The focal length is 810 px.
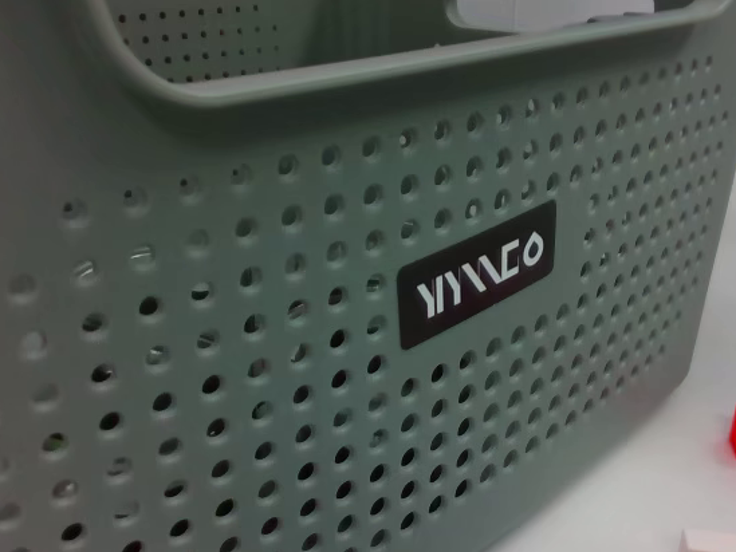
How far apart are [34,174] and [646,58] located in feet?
0.55

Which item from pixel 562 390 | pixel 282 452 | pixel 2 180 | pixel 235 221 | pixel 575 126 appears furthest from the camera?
pixel 562 390

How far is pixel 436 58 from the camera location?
16.3 cm

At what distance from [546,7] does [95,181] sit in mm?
524

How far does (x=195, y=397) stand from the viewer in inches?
6.24

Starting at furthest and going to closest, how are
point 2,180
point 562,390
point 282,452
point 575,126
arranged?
point 562,390
point 575,126
point 282,452
point 2,180

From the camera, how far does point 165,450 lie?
158 mm

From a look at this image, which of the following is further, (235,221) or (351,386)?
(351,386)

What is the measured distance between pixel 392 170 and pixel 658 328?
0.518 feet

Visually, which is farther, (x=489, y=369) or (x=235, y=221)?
(x=489, y=369)

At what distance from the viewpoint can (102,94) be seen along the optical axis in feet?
0.42

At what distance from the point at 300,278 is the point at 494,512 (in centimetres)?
11.6

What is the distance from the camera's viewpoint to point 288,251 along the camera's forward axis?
0.531 ft

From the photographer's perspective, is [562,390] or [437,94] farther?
[562,390]

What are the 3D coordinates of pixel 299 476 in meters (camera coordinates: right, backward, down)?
(-0.016, -0.185, 0.046)

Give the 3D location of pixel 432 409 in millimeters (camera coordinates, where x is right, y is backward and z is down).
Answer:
(16, -206, 34)

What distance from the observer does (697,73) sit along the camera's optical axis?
25.2cm

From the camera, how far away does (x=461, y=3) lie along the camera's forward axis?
547mm

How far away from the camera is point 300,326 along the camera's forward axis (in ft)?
0.56

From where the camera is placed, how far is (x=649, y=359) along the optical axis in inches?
11.55

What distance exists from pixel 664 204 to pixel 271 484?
157 millimetres

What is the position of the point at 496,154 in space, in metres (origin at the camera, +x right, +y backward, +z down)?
(0.030, -0.193, -0.028)

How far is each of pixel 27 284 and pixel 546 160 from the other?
129mm
